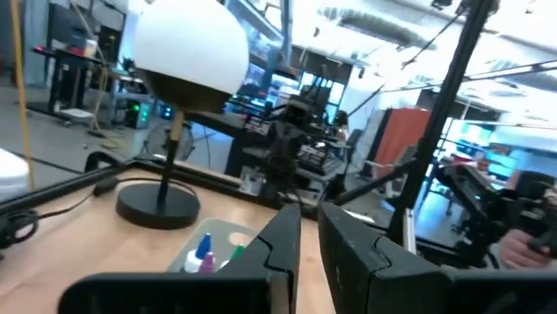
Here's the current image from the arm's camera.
Question: The blue-tipped bottle at x=196, y=254, left of the hand or right of it?
[A] left
[B] right
Answer: [A] left

Question: what is distance of the blue-tipped bottle at x=196, y=254 to the camera
[A] 59 centimeters
[B] 126 centimeters
[C] 28 centimeters
[D] 13 centimeters
Answer: [C] 28 centimeters

